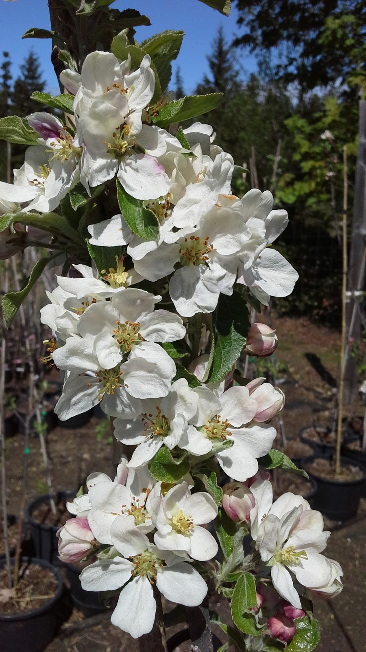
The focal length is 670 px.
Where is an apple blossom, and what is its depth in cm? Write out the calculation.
Location: (141, 578)
Endpoints: (101, 559), (196, 605)
Span in the image = √((196 - 101)² + (605 - 559)²) = 106 px
Real span ≈ 4.2 cm
Depth = focal length × real span / span in the image = 670 × 4.2 / 106 = 26.5 cm
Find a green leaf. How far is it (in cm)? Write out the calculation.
Location: (228, 334)
Endpoints: (219, 379), (236, 292)
Span in the image = √((236 - 219)² + (379 - 292)²) = 89 px
Real span ≈ 3.7 cm
Depth = focal length × real span / span in the image = 670 × 3.7 / 89 = 27.9 cm
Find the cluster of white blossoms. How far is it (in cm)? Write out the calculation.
Location: (180, 538)
Endpoints: (59, 530), (338, 565)
Span in the image = √((338 - 59)² + (565 - 530)²) = 281 px
Real span ≈ 11.7 cm
Depth = focal length × real span / span in the image = 670 × 11.7 / 281 = 27.9 cm
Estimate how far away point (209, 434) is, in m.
0.280
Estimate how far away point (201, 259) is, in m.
0.270
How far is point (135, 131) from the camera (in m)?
0.262
